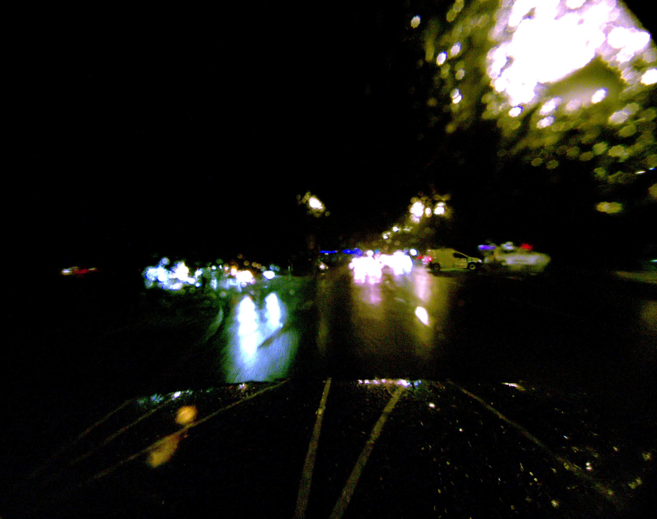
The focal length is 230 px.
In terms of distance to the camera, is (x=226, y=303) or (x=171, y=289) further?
(x=171, y=289)

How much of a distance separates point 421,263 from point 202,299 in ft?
55.4

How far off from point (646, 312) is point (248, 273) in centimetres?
1426

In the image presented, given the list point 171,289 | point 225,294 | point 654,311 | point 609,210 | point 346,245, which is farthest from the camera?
point 346,245

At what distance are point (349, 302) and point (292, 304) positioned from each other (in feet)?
7.08

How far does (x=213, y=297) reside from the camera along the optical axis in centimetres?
926

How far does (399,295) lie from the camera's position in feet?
30.5

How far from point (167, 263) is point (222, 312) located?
273ft

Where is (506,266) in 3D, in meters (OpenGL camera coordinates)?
(16.30, -0.46, -21.29)

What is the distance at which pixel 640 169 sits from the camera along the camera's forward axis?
7.43 meters

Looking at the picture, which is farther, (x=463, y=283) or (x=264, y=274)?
(x=264, y=274)

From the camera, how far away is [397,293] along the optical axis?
9.88 meters

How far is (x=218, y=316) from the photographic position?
7.03 m

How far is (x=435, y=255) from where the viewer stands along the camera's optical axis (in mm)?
19673

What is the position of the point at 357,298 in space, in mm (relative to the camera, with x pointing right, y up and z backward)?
(1113, -1455, -9347)

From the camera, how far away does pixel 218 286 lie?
17698 millimetres

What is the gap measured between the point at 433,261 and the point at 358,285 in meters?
9.50

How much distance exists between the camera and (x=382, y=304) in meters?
7.85

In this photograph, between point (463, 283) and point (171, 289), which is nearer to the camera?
point (463, 283)

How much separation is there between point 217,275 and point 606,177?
3374cm

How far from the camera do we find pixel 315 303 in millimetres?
8783

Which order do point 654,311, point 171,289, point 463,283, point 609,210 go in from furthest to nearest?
point 171,289, point 463,283, point 609,210, point 654,311

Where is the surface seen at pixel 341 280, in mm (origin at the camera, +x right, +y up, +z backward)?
(818, -1320, -16617)
